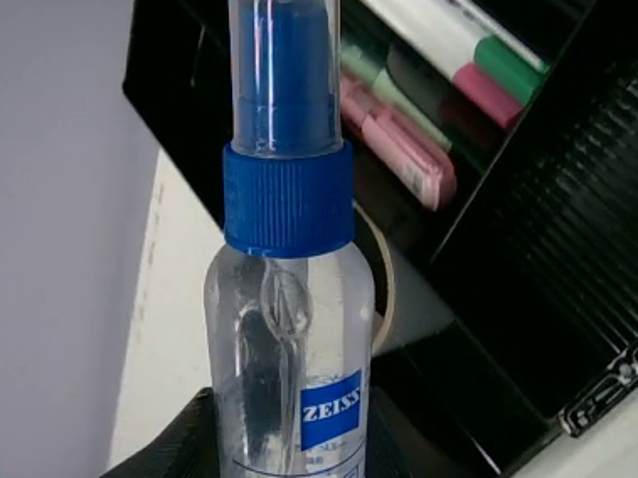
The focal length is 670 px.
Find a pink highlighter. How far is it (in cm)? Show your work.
Location: (394, 135)
Edges: (378, 154), (411, 121)
Size in pixels = √((411 - 378)² + (154 - 121)²) = 47 px
True size ≈ 1.9 cm
Depth = focal length × true size / size in pixels = 670 × 1.9 / 47 = 27.1 cm
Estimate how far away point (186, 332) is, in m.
0.554
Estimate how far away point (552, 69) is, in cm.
19.3
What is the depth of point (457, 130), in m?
0.254
